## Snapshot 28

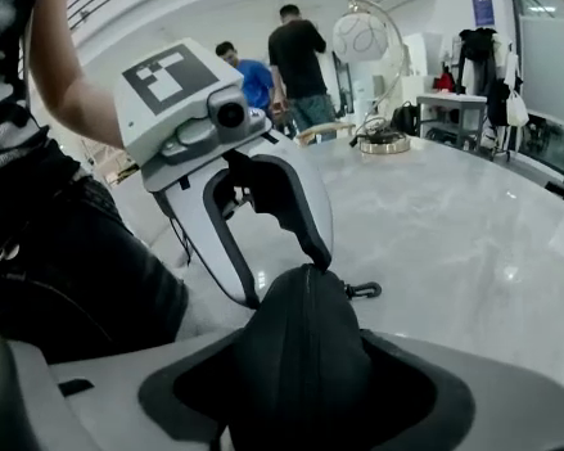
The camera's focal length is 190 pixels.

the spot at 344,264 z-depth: 0.217 m.
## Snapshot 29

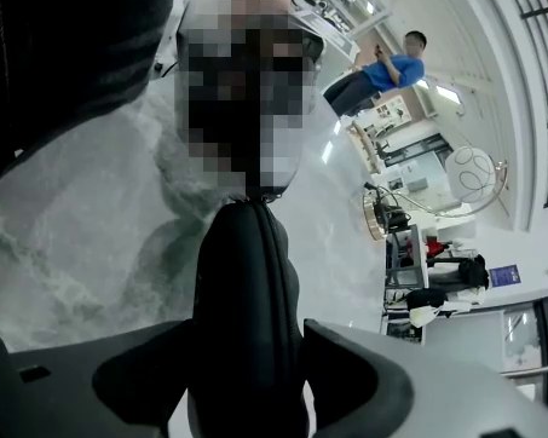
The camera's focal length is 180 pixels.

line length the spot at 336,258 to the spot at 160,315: 0.289 m.
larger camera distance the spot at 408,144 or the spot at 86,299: The spot at 408,144.
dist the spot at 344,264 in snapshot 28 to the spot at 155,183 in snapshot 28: 0.200 m.
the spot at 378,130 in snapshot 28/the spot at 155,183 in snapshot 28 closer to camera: The spot at 155,183 in snapshot 28.
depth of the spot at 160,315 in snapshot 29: 0.117 m.
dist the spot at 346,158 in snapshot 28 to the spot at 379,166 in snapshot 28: 0.111 m.
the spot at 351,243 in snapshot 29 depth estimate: 0.385 m.
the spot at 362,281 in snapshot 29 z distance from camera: 0.387 m.
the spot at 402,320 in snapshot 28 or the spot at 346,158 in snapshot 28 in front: The spot at 402,320 in snapshot 28.
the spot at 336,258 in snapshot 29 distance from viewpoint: 0.321 m.
